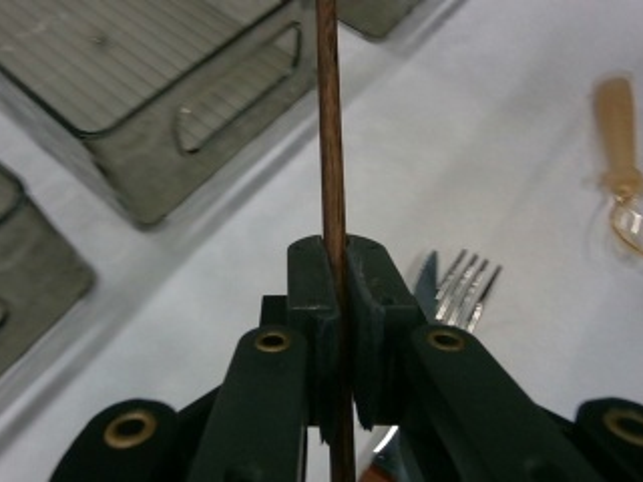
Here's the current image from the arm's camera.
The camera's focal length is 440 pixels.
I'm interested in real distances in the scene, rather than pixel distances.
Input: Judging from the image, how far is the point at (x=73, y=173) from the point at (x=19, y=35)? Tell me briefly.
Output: Just about 12.2 centimeters.
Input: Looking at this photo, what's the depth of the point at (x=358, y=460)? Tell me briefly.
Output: The depth is 18.1 centimeters.
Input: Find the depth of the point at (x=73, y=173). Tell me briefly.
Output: About 22.9 centimeters.
